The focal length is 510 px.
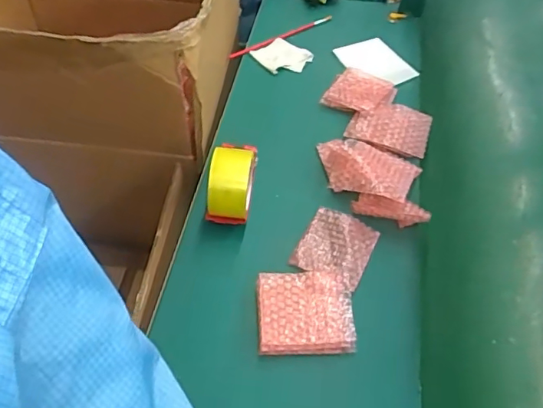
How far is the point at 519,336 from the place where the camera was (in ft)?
2.303

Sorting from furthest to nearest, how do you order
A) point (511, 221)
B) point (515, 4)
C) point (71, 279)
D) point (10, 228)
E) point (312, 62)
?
point (515, 4) > point (312, 62) > point (511, 221) > point (71, 279) > point (10, 228)

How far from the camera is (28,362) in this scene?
34.2 cm

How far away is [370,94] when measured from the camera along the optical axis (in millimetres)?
955

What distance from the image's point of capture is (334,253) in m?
0.744

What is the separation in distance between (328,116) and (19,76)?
20.39 inches

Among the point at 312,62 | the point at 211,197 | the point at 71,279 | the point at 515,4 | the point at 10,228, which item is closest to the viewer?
the point at 10,228

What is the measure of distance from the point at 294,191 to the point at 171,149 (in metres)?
0.225

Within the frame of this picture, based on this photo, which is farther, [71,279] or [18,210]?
[71,279]

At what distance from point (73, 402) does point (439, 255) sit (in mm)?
558

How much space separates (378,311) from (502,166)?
0.400 m

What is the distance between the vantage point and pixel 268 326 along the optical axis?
65.2 centimetres

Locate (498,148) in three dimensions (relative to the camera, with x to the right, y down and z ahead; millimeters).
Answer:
(415, -101, 934)

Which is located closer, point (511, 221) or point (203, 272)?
point (203, 272)

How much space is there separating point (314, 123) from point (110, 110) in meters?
0.364

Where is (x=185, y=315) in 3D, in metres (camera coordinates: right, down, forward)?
(-0.125, 0.161, 0.741)

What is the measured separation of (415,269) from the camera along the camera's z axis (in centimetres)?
73.8

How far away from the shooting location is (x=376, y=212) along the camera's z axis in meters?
0.764

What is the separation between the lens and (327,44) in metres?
1.109

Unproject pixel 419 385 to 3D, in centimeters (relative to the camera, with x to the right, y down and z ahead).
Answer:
(18.3, 22.5, 63.6)

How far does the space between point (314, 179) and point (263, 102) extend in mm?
250

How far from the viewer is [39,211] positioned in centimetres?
34.3
